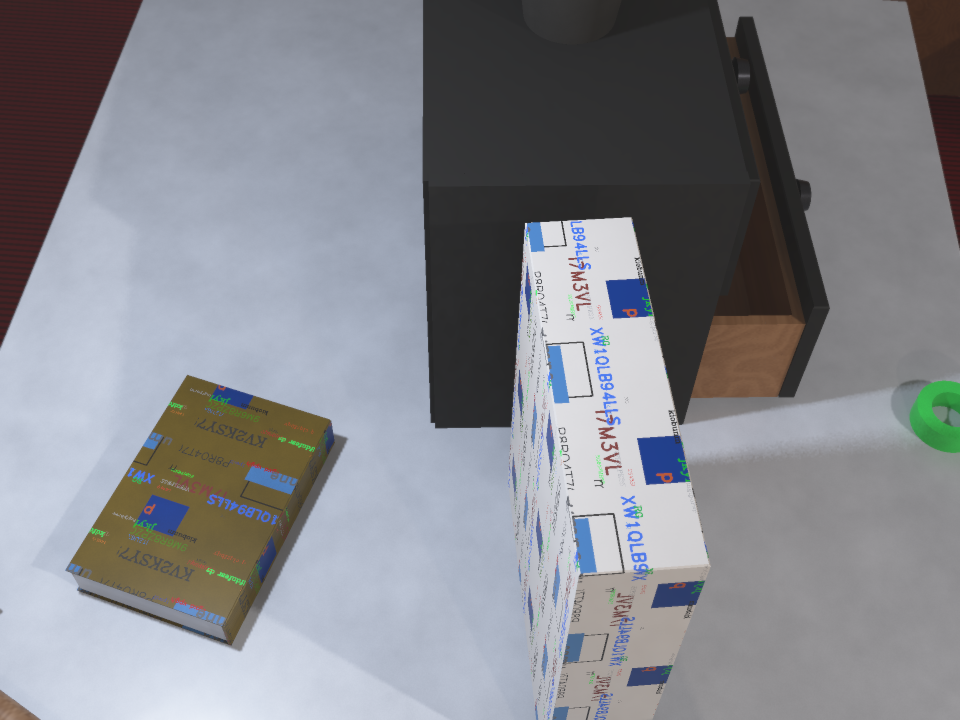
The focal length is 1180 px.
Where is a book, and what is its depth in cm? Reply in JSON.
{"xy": [204, 509], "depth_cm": 81.6}
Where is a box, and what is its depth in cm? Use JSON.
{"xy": [598, 479], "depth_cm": 55.0}
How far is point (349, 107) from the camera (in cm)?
111.0
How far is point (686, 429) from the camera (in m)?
0.90
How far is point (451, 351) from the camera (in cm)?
81.8
